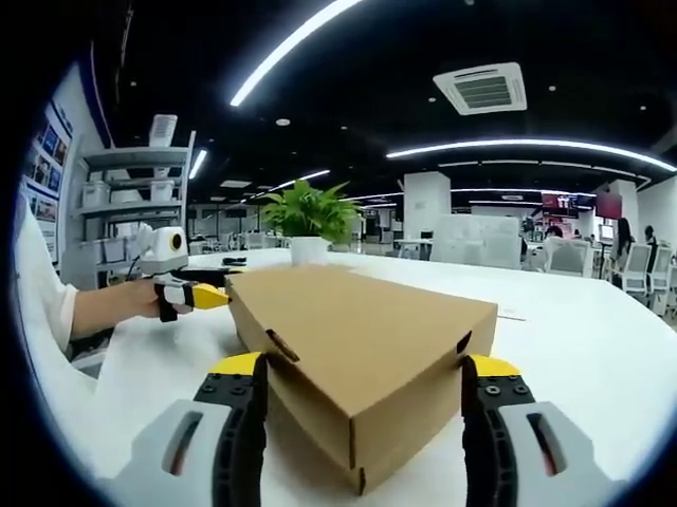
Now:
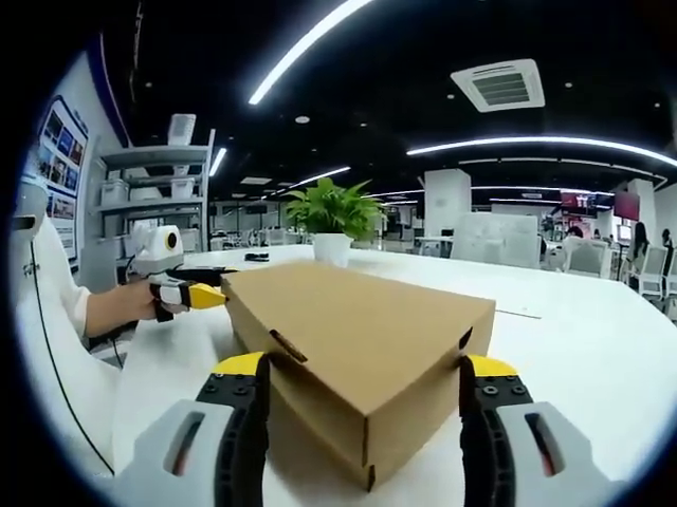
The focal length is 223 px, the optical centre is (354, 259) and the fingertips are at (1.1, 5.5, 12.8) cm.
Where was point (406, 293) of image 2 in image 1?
[401, 294]
